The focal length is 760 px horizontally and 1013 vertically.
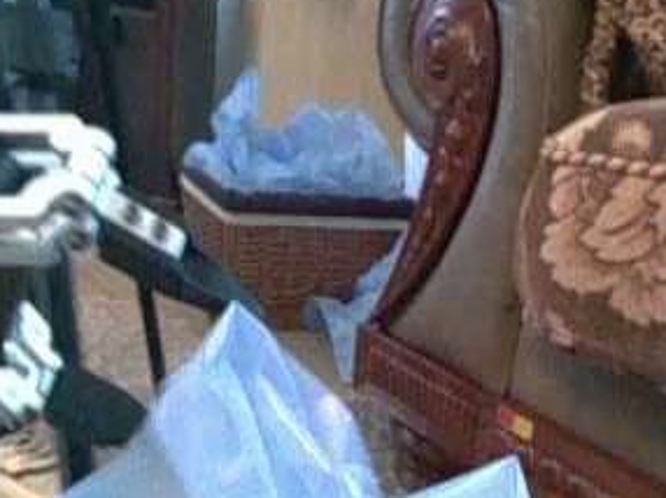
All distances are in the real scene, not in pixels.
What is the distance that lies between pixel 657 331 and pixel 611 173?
130 millimetres

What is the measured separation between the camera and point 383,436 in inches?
46.77

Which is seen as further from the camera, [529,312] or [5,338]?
[529,312]

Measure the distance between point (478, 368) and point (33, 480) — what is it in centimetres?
51.8

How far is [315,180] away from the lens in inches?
62.15

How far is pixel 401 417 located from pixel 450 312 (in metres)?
0.136

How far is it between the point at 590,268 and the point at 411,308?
0.344 metres

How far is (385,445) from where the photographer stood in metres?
1.168

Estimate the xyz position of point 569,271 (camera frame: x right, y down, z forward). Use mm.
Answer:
(239, 16, 742)

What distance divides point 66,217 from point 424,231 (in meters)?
0.734

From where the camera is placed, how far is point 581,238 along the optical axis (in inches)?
28.99

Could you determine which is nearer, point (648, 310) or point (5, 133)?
point (5, 133)

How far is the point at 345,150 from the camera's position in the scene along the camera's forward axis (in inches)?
64.41

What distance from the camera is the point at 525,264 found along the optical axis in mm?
794

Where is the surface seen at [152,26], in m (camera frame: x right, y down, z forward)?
(-0.456, -0.429, 2.156)

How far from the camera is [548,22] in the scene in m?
0.876

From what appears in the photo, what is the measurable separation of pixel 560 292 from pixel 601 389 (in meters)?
0.115

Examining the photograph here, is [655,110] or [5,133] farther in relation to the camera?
[655,110]

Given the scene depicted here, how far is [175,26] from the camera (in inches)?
85.47

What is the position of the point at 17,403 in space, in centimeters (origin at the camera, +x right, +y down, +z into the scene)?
(-13.4, 5.2, 35.4)

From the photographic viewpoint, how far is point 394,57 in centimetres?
103.0
